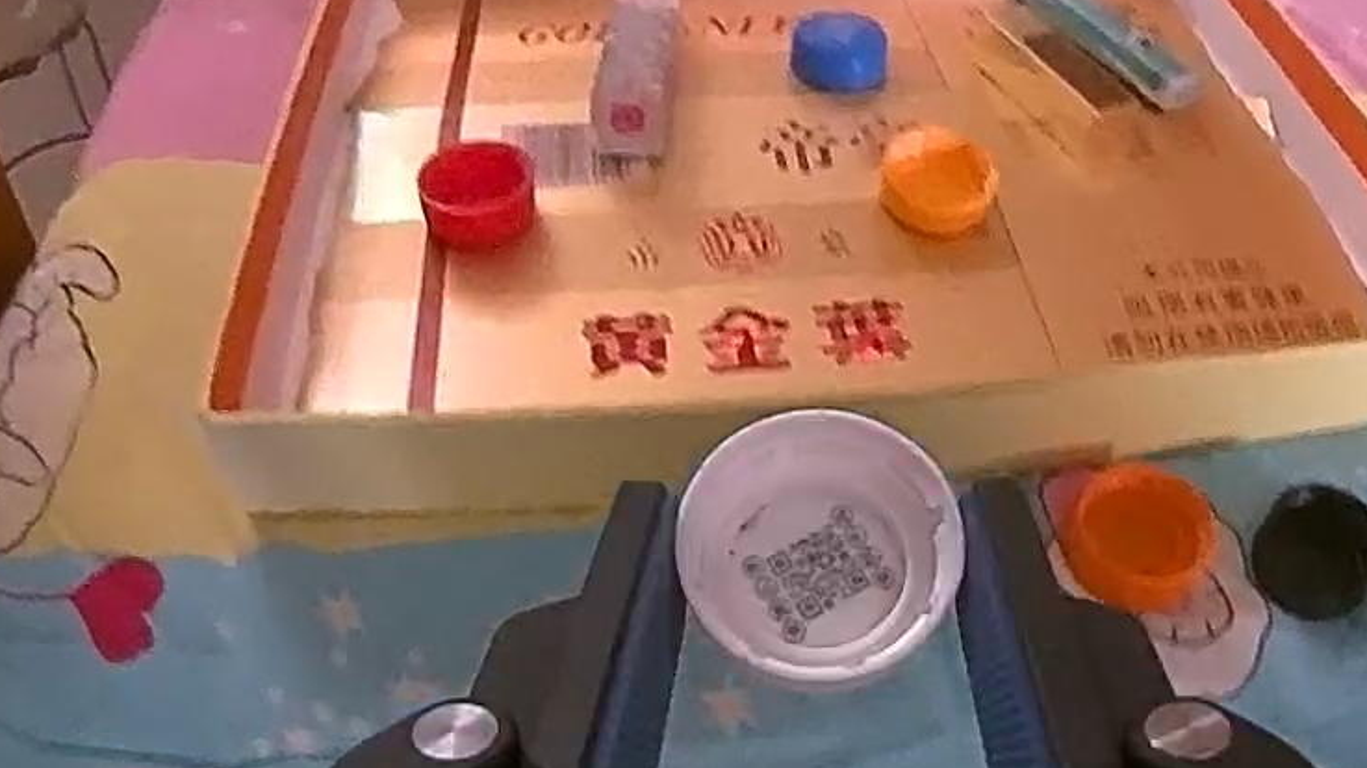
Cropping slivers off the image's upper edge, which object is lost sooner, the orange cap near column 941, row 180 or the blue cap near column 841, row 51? The blue cap
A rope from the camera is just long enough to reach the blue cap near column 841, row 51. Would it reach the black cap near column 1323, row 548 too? Yes
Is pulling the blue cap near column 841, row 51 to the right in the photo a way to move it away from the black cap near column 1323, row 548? No
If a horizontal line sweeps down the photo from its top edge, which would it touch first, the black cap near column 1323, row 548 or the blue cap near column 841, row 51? The blue cap
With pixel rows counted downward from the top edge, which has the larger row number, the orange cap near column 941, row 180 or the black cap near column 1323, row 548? The black cap
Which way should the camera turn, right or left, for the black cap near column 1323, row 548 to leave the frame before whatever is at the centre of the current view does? Left
